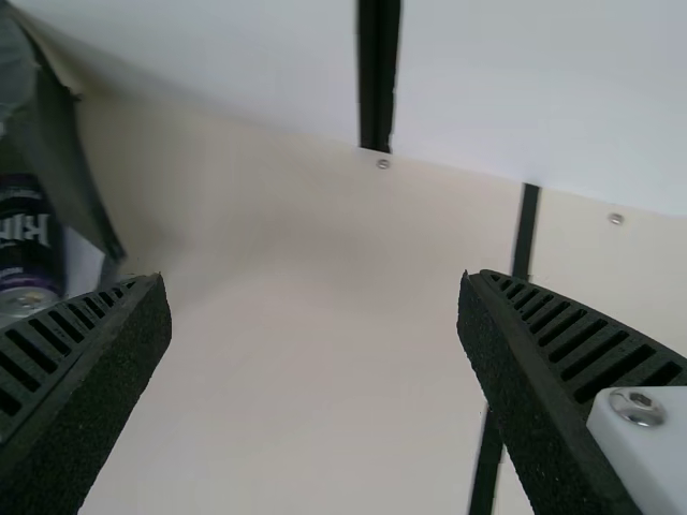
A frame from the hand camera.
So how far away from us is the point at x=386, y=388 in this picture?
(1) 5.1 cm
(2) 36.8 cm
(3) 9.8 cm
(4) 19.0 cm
(2) 36.8 cm
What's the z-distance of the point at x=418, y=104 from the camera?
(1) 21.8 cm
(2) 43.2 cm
(2) 43.2 cm
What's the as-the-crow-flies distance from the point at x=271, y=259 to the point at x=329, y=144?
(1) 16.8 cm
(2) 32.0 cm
(1) 16.8 cm
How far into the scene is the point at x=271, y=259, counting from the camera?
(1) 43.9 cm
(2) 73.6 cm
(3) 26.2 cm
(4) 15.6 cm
(1) 43.9 cm
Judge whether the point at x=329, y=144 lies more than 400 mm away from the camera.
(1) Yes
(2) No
(1) Yes
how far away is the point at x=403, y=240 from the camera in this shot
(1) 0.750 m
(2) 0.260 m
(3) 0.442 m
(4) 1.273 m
(3) 0.442 m
